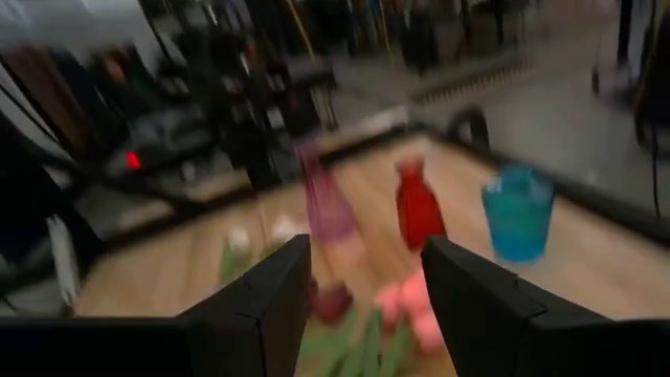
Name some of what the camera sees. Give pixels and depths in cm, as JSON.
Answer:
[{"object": "pink heads", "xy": [415, 292], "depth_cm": 34.0}]

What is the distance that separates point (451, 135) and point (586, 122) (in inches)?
84.56

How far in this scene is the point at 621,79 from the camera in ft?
8.125

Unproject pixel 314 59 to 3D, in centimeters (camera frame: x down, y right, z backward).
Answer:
(-46.5, -8.5, -120.5)

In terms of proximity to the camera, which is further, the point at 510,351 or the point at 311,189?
the point at 311,189

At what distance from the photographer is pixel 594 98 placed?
2480 millimetres

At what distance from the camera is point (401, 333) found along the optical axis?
32.5 centimetres

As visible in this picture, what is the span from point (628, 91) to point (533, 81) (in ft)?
2.714

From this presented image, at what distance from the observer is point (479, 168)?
21.75 inches

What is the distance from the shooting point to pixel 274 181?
0.710 metres

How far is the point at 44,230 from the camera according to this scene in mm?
599

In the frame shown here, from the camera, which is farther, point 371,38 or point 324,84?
point 371,38

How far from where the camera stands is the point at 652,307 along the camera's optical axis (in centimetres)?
28.3

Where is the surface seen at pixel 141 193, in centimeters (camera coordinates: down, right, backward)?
(0.6, -36.8, -63.1)

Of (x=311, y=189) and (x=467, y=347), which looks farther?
(x=311, y=189)

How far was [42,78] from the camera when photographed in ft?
12.111

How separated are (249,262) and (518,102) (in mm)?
2945

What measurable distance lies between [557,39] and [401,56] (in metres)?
2.011
